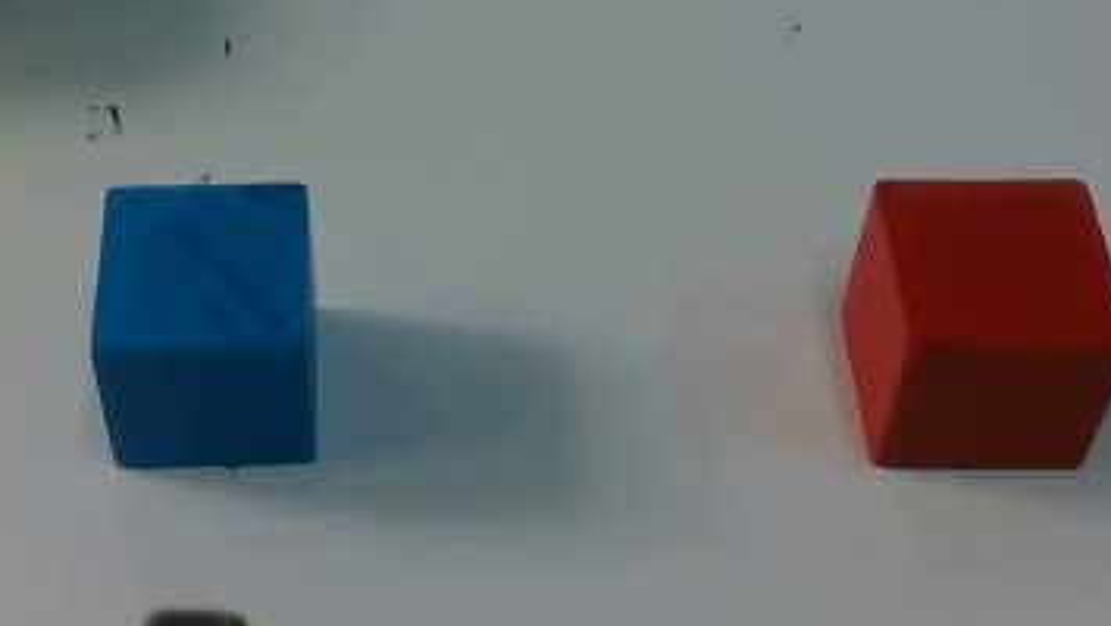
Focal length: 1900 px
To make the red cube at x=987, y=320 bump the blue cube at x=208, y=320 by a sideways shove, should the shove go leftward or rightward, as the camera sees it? Leftward
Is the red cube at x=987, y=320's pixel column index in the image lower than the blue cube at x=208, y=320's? No
